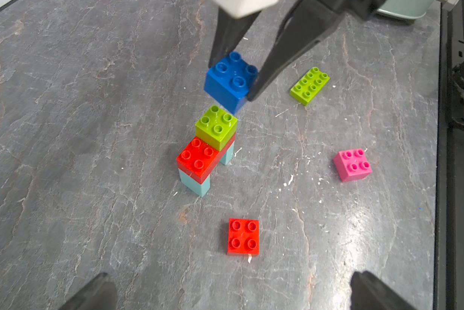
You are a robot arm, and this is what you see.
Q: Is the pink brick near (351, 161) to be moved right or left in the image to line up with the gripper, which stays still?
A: left
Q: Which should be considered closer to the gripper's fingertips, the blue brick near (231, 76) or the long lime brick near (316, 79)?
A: blue brick
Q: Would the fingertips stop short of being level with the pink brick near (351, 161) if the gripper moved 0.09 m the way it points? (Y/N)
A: Y
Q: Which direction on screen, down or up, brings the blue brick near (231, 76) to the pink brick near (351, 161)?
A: down
